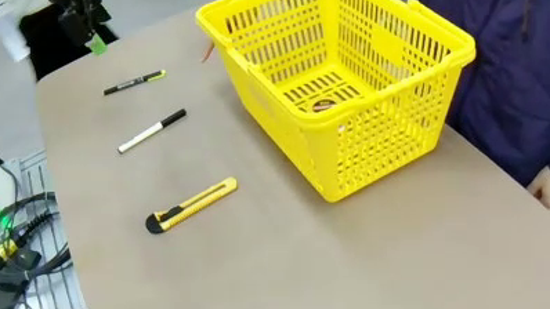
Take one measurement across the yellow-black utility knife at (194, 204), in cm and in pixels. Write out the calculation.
True span ≈ 14.6 cm
Endpoints: (147, 228), (237, 183)
Span in the image = √((237 − 147)² + (228 − 183)²) = 101 px
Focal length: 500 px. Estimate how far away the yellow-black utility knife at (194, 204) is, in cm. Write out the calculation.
Distance = focal length × true span / span in the image = 500 × 14.6 / 101 = 72.3 cm
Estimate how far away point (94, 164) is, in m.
0.81
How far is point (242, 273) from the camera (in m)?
0.63
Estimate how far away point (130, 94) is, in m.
0.93
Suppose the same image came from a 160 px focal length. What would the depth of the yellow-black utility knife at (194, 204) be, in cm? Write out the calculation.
Distance = focal length × true span / span in the image = 160 × 14.6 / 101 = 23.1 cm
